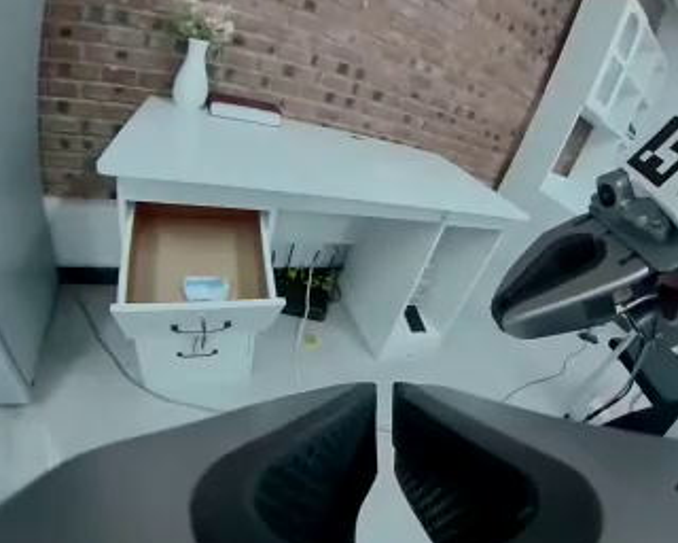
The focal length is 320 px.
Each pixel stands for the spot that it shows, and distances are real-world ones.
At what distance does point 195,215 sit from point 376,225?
81.3 centimetres

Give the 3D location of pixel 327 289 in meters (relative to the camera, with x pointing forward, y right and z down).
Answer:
(1.675, -0.061, 0.094)

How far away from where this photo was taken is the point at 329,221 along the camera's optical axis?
1488mm

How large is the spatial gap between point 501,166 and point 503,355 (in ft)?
4.02

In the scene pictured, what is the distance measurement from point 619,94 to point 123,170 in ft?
9.27

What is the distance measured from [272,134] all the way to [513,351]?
178.0cm

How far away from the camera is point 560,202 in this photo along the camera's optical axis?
5.063 feet

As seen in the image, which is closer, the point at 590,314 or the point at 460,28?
the point at 590,314

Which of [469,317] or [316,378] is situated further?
[469,317]

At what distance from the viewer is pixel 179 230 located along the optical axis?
812mm

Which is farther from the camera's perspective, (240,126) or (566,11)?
(566,11)

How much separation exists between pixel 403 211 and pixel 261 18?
0.87 meters

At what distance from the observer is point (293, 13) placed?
3.163 feet

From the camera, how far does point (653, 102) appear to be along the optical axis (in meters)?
1.61

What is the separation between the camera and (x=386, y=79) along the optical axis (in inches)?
49.30

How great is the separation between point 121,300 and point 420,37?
57.23 inches

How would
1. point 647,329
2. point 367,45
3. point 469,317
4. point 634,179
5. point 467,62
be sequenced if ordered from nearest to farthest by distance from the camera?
1. point 634,179
2. point 647,329
3. point 367,45
4. point 467,62
5. point 469,317

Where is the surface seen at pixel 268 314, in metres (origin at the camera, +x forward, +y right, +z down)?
(0.729, -0.160, 0.098)

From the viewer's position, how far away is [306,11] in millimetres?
971

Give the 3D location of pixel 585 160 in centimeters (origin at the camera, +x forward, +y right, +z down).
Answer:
(198.2, 195.7, -85.8)

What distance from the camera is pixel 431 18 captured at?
3.634 feet

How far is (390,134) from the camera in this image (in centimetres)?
144.6

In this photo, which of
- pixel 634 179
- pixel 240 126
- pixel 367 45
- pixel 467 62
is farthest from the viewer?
pixel 467 62
